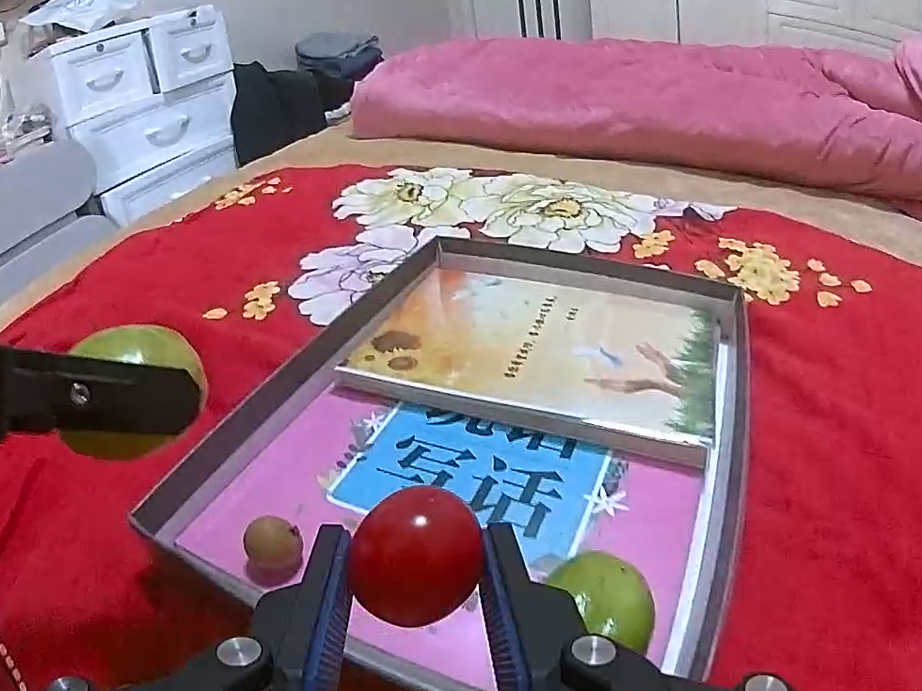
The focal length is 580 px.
**Question:** Teleop here, how wide is the small red tomato located at 415,567 so I can set the jaws?
**Answer:** 29 mm.

**Question:** Need the farther of the little brown fruit located at 269,543 and the small red tomato located at 415,567 from the camera.
**Answer:** The little brown fruit.

**Question:** Give the depth of the smaller green fruit located at 605,604 relative to the camera.
**Answer:** 165 mm.

